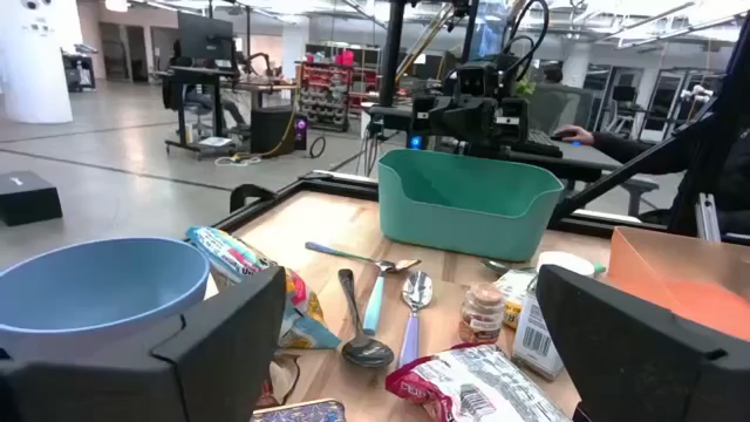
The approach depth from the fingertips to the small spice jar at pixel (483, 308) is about 8.3 inches.
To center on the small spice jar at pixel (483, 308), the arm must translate right.
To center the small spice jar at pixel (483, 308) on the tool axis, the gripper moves 3.5 inches right and 5.9 inches down.
